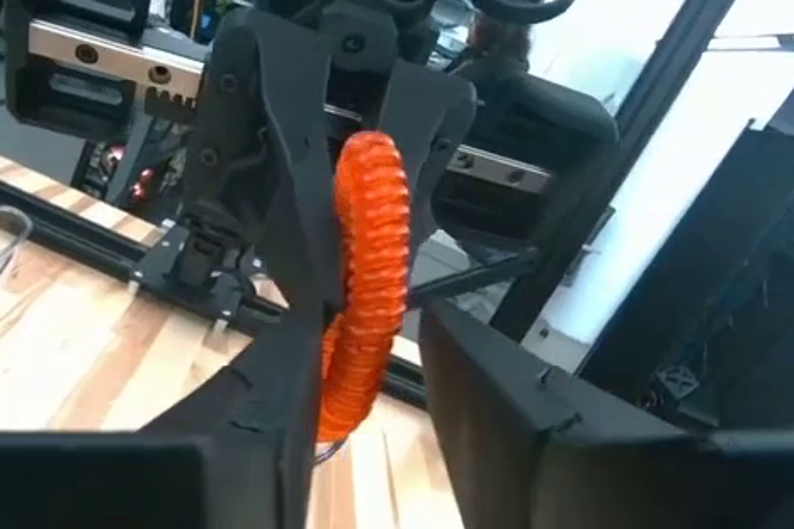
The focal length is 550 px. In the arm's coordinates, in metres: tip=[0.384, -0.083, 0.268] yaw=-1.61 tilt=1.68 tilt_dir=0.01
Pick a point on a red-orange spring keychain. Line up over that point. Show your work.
Red-orange spring keychain: at (373, 182)
Spot straight below the gripper: (350, 374)
Offset right in the image ≈ -0.012 m (as if seen from straight overhead; perspective puts the point's pixel right of the landing spot)
Offset up in the image ≈ 0.006 m
Image right, in the arm's axes = (cos(yaw), sin(yaw)) = (cos(-1.61), sin(-1.61)) = (-0.039, -0.999)
Image up, in the arm's axes = (-sin(yaw), cos(yaw)) = (0.999, -0.039)
Move = offset right × image right + offset up × image up = -0.012 × (-0.039, -0.999) + 0.006 × (0.999, -0.039) = (0.006, 0.012) m
Goal = tip + move = (0.384, -0.083) + (0.006, 0.012) = (0.390, -0.071) m
Distance to move = √(0.006² + 0.012²) = 0.013 m
Lined up before the move (within 0.02 m)? 0.013 < 0.02, so yes
